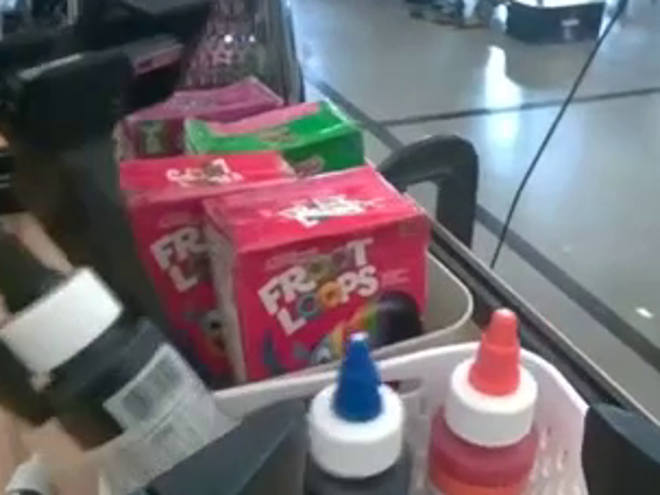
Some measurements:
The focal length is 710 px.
sensor-to-point (168, 238) distance (centimeters) = 26.4
sensor-to-point (96, 171) distance (centimeters) = 20.1
sensor-to-point (286, 168) distance (centimeters) = 30.0
sensor-to-point (602, 11) distance (centimeters) = 404.1
sensor-to-point (497, 123) distance (centimeters) = 303.4
